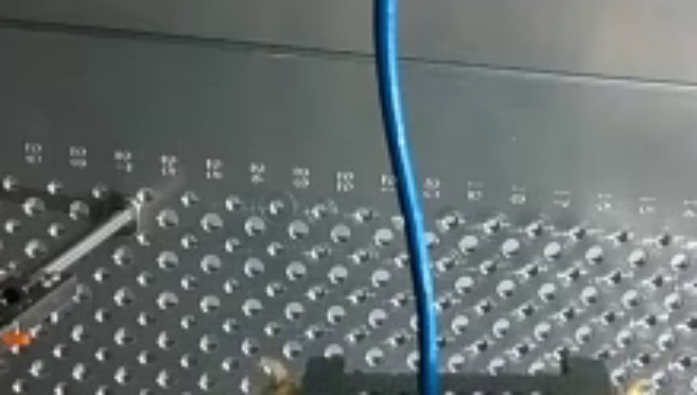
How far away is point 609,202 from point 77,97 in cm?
24.1

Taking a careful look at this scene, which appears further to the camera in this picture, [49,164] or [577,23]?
[49,164]

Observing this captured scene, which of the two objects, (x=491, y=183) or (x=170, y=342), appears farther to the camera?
(x=170, y=342)

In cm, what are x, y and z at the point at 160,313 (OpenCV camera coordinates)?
(-8.9, 5.5, 46.2)

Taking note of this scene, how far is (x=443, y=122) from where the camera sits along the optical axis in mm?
430

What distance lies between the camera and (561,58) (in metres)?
0.42

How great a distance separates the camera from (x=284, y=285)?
0.45 meters

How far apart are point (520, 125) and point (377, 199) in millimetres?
73

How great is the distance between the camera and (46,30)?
0.44 metres

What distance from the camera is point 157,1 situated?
1.410 ft

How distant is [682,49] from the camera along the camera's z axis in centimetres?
41.4

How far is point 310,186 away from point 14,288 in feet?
0.47

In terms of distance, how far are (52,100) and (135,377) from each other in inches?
5.29

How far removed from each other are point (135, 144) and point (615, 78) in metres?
0.22

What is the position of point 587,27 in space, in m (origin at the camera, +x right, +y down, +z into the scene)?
(0.103, -0.073, 0.416)

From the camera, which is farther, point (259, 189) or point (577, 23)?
point (259, 189)

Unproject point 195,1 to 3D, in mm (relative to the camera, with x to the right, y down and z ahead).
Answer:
(-64, -83, 428)

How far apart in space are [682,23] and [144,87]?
236mm

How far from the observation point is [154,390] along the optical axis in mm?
471

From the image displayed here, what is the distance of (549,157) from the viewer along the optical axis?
429 millimetres

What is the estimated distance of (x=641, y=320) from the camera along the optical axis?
0.44m
